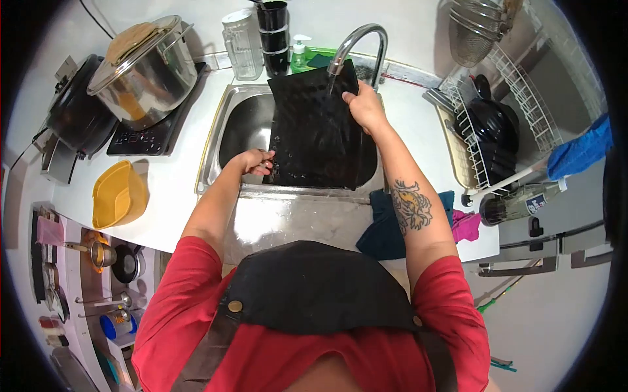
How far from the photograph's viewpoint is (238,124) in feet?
1.84

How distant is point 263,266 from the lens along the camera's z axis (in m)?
0.25

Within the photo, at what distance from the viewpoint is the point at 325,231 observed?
16.23 inches

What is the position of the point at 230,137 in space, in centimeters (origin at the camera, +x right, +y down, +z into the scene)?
(-25.0, -18.2, 56.8)

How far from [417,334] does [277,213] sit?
0.34m

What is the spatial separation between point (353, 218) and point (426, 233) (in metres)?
0.18

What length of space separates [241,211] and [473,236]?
584 mm

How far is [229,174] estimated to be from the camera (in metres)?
0.39

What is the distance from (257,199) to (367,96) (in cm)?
29.7

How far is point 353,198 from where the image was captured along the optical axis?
1.428ft

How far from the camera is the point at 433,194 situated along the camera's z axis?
0.27 metres

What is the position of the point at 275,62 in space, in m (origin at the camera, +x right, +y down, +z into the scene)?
(-0.103, -0.383, 0.475)

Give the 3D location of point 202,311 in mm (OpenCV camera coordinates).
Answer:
(-111, 117, 158)

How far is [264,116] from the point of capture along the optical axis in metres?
0.62

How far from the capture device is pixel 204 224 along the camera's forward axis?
298mm

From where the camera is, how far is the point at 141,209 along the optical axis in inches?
14.76

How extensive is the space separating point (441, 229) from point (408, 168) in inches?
4.04
